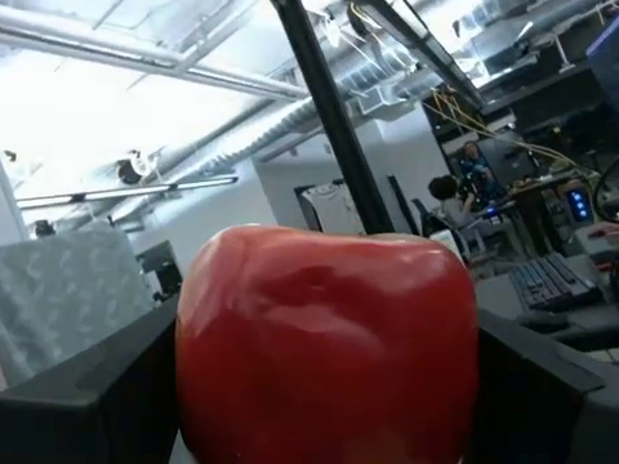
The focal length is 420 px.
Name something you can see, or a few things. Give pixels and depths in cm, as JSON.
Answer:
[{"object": "apple", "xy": [326, 343], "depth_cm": 7.3}]

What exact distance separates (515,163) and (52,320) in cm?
368.7

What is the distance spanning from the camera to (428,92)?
5116 millimetres

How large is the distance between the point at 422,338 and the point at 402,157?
5.358 metres

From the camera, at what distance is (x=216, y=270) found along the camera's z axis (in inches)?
3.14

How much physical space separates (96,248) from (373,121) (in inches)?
157.50

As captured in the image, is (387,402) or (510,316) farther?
(510,316)

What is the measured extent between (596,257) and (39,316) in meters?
2.102

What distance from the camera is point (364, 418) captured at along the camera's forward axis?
0.073 m

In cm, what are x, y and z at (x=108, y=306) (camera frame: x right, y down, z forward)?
(-106.3, 39.2, 212.2)

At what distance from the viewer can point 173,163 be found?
4907mm

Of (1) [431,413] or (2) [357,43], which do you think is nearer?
(1) [431,413]

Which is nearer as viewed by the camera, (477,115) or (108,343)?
(108,343)

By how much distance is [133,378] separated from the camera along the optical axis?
6.4 cm

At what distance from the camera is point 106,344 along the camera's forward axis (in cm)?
6.9

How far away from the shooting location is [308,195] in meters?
4.683

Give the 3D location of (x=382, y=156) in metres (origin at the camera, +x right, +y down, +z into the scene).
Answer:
(0.892, -0.940, 5.264)

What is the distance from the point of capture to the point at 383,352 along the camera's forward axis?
0.074 m
